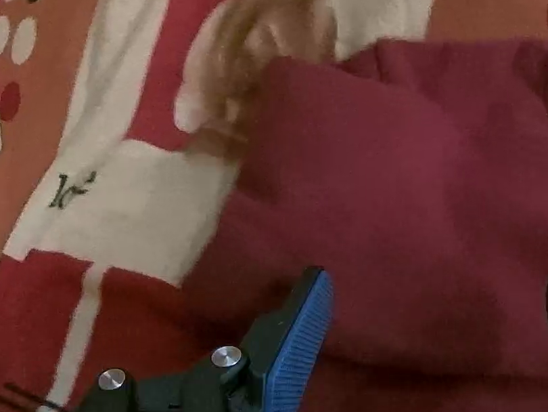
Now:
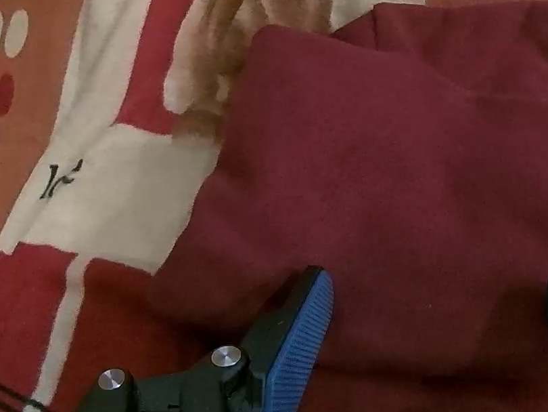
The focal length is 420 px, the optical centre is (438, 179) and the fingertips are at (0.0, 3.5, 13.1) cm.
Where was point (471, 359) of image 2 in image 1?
[468, 357]
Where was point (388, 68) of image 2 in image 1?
[391, 98]
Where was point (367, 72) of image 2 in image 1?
[371, 101]
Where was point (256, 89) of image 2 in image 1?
[269, 114]
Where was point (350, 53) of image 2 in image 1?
[355, 84]
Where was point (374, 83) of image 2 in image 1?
[380, 114]
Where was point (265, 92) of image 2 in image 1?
[278, 117]
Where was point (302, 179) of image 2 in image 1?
[315, 197]
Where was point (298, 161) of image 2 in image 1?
[314, 184]
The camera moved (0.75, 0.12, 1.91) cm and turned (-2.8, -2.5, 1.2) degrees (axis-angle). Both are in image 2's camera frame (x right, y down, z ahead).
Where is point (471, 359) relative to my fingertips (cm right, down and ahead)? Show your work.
Same point in image 1: (468, 357)
Lens distortion: too large to triangulate
Depth by eye ≈ 11.2 cm
Right of the camera ≈ 0.9 cm
Down from the camera ≈ 5.1 cm
Offset = (right, down, depth) − fingertips = (0.9, 5.1, 11.2) − (0.0, 3.5, 13.1) = (0.9, 1.6, -1.9) cm
Is that point where the fingertips would close? maybe
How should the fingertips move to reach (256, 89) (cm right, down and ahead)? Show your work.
Same point in image 1: (269, 114)
Lens distortion: too large to triangulate
Depth by eye ≈ 15.7 cm
Right of the camera ≈ -7.4 cm
Down from the camera ≈ -3.7 cm
Offset = (right, down, depth) − fingertips = (-7.4, -3.7, 15.7) − (0.0, 3.5, 13.1) = (-7.4, -7.2, 2.6) cm
Is that point where the fingertips would close? no
